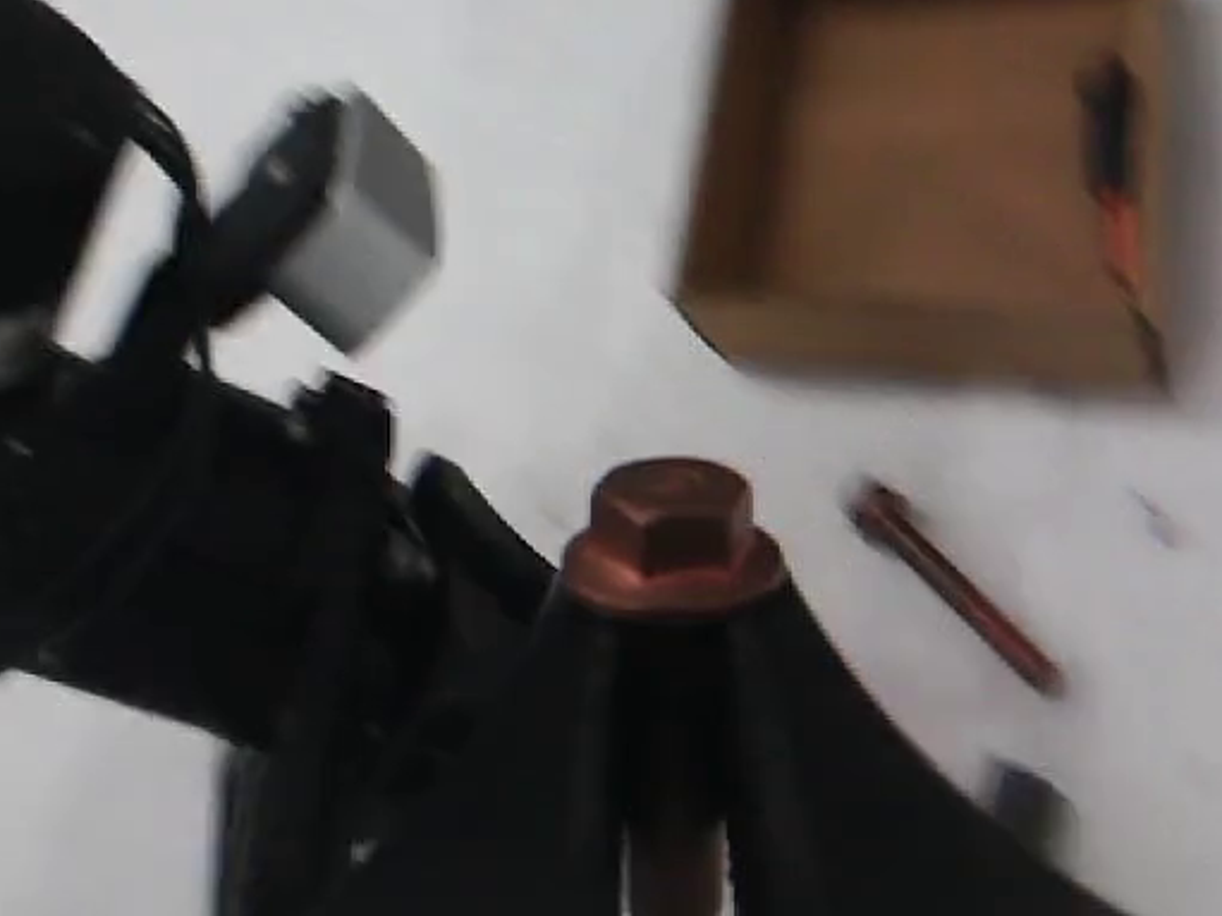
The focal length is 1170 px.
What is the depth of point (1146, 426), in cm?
36.6
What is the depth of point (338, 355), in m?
0.521
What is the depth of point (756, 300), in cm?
38.5
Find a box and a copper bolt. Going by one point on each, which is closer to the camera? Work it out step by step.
Box: pixel (941, 127), depth ≈ 44.4 cm
Copper bolt: pixel (670, 536), depth ≈ 10.0 cm
Comparison: 10.0 < 44.4
Closer to the camera: copper bolt
